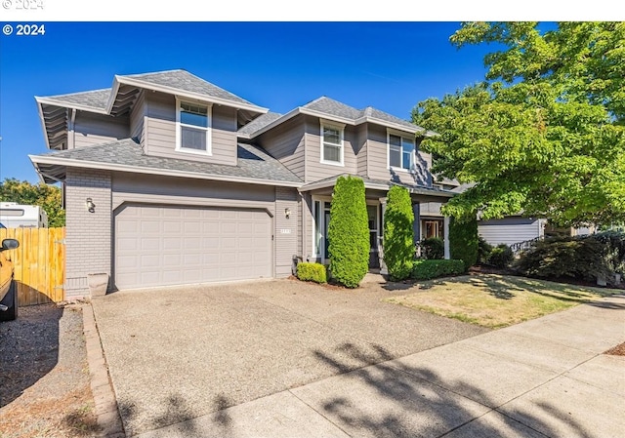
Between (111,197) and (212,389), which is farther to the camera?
(111,197)

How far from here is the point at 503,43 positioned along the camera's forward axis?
889 centimetres

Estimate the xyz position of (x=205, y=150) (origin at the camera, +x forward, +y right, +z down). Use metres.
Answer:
(10.39, -3.29, -2.10)

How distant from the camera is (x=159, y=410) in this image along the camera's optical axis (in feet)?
10.0

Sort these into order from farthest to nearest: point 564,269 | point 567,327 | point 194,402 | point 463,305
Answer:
point 564,269, point 463,305, point 567,327, point 194,402

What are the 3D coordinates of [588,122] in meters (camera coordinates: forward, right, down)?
(6.52, 5.33, -1.87)

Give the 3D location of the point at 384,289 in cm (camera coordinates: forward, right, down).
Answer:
(942, 200, 196)

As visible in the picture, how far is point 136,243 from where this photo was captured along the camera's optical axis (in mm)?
8883

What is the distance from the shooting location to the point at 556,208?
8461 millimetres

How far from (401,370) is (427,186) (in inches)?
447

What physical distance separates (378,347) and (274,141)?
10265 millimetres

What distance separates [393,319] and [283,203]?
6010 mm

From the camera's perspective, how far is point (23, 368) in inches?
167

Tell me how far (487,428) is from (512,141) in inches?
211

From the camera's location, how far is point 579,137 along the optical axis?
253 inches

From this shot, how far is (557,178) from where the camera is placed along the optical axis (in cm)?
684

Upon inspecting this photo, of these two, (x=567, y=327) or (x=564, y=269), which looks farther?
(x=564, y=269)

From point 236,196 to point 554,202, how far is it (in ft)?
27.3

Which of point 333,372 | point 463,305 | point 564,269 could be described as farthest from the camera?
point 564,269

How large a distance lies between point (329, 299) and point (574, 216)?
5632 mm

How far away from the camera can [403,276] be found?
10539mm

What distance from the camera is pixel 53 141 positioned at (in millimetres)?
13641

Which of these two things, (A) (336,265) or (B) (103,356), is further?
(A) (336,265)
